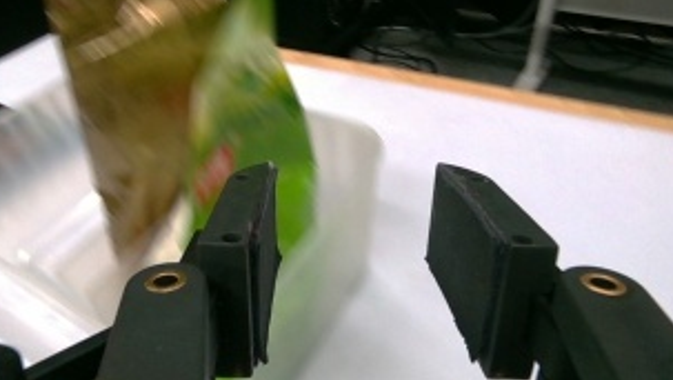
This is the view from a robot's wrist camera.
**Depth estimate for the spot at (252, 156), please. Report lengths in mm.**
~196mm.

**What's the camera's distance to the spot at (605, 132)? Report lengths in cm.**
~37.7cm.

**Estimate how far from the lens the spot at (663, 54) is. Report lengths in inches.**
~68.5in.

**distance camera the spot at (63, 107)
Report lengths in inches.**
~12.5in.

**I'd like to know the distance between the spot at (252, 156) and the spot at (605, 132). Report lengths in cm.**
~30.2cm.

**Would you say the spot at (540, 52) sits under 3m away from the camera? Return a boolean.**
True

